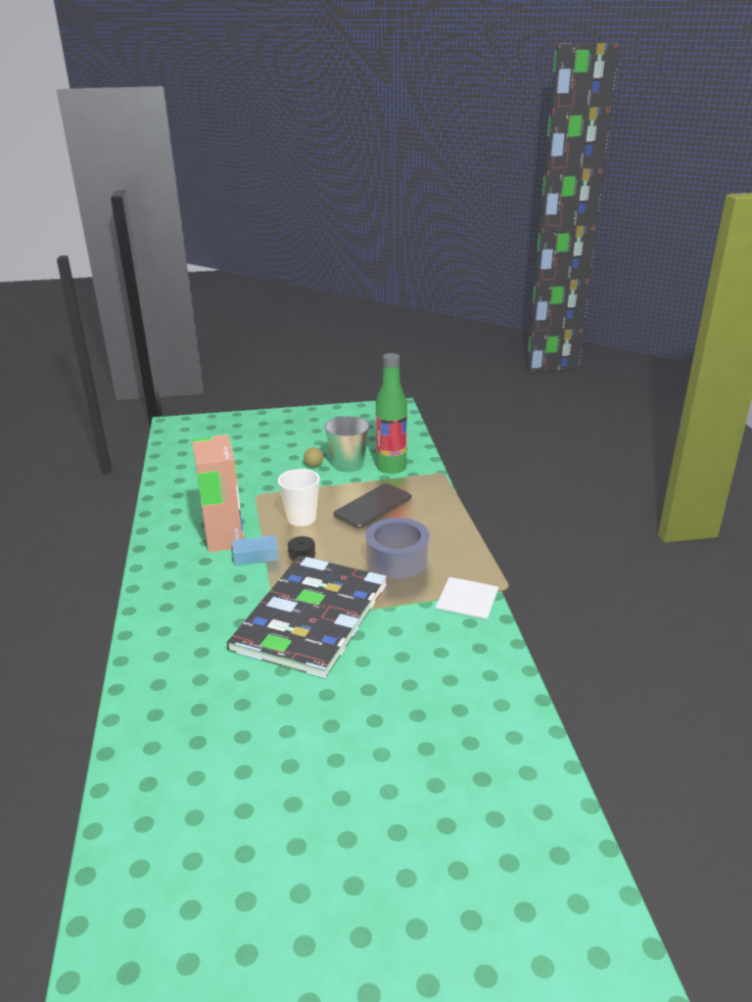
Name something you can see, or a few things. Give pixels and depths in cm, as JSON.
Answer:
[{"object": "cup", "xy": [300, 498], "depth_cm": 140.6}]

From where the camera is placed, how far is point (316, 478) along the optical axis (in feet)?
4.709

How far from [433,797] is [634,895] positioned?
9.27 inches

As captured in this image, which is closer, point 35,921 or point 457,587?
point 457,587

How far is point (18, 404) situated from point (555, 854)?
351.1cm

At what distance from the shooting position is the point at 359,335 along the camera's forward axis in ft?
14.732

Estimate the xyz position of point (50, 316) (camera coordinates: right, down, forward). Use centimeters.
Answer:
(-190.4, -107.9, 481.6)

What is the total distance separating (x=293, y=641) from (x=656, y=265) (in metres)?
3.464

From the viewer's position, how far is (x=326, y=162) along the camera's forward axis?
187.33 inches

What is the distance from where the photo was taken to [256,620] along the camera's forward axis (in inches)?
47.26

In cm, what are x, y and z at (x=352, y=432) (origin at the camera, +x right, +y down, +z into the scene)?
(-4.8, -13.5, 163.9)

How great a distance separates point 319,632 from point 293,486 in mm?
361

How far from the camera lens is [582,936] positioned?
0.812 meters

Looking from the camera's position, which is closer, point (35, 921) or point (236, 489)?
point (236, 489)

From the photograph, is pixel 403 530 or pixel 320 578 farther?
pixel 403 530

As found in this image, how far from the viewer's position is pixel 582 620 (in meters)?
2.423

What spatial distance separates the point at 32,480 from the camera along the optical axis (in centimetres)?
316.8

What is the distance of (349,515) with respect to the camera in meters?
1.458
